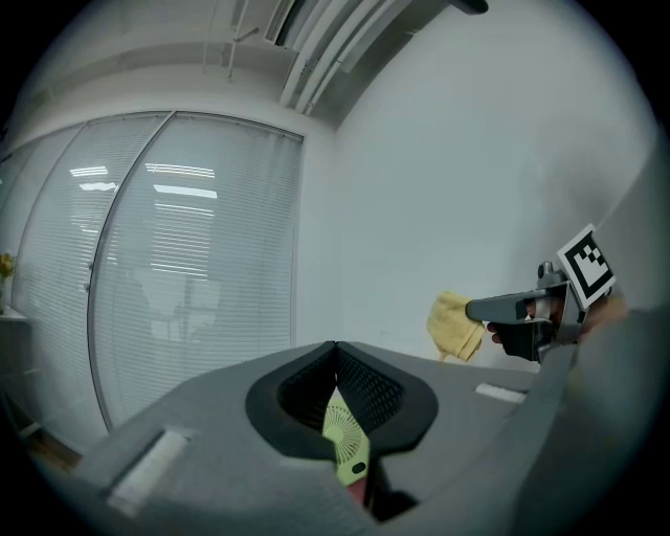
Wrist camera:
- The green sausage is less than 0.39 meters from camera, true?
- I can't see the green sausage here.
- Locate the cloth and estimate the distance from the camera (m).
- column 453, row 325, 0.177 meters
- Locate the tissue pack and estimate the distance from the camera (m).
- This image doesn't seem to have a tissue pack in it.
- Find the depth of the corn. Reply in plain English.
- This photo doesn't show any corn.
